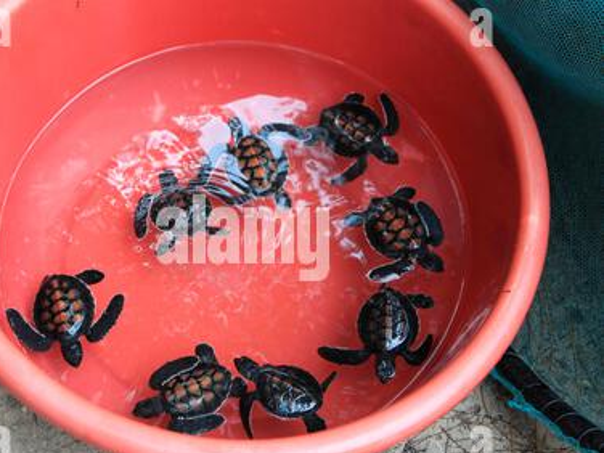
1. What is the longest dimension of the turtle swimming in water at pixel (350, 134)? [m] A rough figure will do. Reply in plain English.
End to end, the turtle swimming in water at pixel (350, 134) spans about 0.09 meters.
